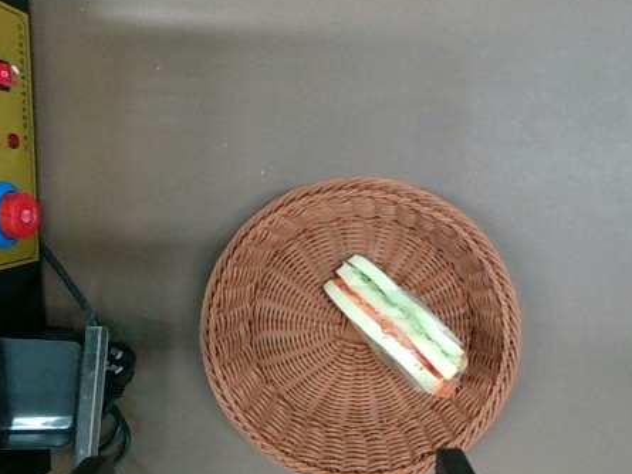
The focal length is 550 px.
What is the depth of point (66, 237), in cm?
55.2
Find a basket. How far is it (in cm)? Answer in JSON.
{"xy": [300, 383], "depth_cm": 55.5}
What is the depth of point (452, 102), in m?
0.516
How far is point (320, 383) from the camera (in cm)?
55.4
